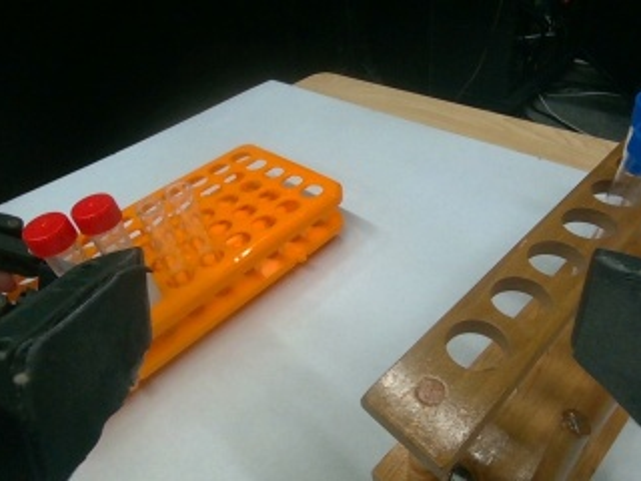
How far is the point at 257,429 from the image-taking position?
237 millimetres

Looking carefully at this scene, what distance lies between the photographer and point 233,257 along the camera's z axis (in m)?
0.276

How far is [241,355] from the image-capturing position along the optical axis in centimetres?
27.6

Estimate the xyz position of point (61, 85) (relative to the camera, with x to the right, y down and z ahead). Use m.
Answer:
(-0.550, -0.329, 0.910)

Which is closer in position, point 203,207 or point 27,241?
point 27,241

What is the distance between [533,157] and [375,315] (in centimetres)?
23.0

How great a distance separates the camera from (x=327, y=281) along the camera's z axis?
1.034 feet

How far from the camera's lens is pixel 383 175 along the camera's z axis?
0.409m

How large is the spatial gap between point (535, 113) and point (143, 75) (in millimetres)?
1442

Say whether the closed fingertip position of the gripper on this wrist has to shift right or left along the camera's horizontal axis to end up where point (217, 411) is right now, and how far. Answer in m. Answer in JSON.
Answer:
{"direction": "left", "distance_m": 0.067}

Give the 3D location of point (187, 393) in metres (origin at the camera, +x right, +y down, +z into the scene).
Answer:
(-0.080, 0.092, 0.261)

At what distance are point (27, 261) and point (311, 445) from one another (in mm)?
185

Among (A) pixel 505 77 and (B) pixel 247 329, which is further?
(A) pixel 505 77

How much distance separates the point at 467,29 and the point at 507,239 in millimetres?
1326

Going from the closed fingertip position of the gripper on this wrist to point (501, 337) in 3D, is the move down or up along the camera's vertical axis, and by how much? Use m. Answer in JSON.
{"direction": "down", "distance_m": 0.030}

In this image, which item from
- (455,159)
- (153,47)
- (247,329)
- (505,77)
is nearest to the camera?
(247,329)

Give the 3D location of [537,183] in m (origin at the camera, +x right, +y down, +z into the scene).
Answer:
(0.183, -0.048, 0.367)

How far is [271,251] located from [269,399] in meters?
0.094

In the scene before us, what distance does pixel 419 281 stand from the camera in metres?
0.303

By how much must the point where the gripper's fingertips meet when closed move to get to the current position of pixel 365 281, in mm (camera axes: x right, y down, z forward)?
(24, 23, 197)

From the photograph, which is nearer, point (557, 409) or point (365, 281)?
point (557, 409)

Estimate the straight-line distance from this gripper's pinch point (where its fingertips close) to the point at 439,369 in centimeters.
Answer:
6.8

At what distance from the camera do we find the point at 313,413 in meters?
0.240

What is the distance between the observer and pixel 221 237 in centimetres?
29.2

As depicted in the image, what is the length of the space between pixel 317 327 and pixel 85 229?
0.150 m

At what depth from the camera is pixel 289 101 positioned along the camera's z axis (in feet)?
1.869

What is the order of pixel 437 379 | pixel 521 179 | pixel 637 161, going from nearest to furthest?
pixel 437 379 < pixel 637 161 < pixel 521 179
